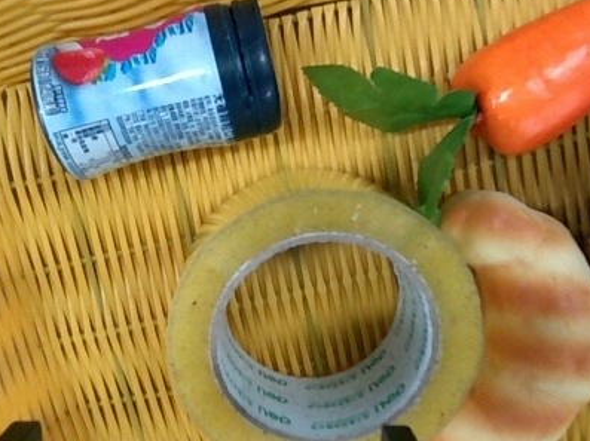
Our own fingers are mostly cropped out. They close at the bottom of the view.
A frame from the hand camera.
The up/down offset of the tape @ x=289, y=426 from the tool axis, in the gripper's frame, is 0.022m down.
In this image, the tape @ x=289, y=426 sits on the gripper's right.
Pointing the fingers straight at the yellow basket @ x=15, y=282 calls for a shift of 0.091m left and 0.027m up.
